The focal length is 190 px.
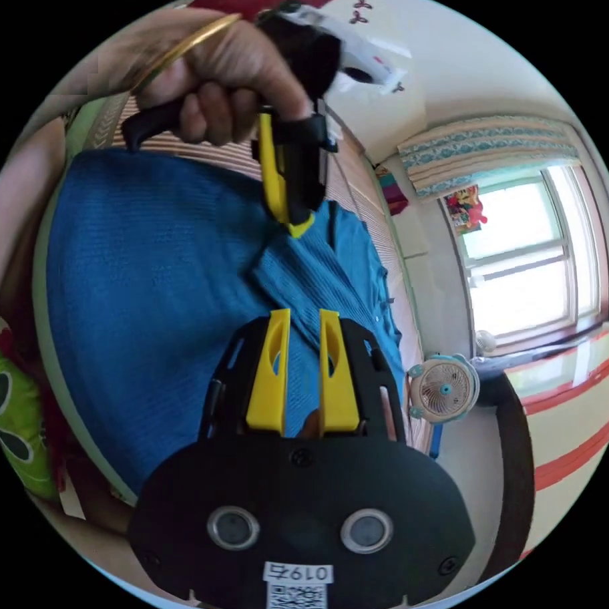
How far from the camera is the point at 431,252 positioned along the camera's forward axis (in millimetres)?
2186

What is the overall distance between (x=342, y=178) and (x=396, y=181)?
197.1cm

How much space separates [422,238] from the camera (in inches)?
87.65

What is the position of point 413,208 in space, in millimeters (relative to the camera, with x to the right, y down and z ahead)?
(1538, -1370, 2220)

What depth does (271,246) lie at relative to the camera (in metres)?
0.371

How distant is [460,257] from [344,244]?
2431 millimetres

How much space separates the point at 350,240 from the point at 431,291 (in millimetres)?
2220

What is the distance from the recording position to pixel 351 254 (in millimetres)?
655

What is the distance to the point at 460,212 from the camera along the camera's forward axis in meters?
1.978

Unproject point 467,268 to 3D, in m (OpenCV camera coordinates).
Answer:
(2.261, -0.533, 2.008)

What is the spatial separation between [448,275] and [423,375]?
179.3cm

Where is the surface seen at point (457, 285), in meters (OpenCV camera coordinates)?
(2.076, -0.282, 2.054)

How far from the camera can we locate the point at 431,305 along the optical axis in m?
2.282

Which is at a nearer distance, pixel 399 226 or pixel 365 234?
pixel 365 234

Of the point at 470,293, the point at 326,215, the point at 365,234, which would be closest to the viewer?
the point at 326,215

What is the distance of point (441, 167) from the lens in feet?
5.699

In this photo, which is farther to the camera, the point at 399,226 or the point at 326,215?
the point at 399,226

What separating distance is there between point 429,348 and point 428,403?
1.814 m

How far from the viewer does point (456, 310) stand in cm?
211.7

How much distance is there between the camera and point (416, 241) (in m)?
2.275

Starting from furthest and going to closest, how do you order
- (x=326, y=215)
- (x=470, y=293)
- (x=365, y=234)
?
1. (x=470, y=293)
2. (x=365, y=234)
3. (x=326, y=215)

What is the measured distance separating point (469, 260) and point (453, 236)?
0.418 m
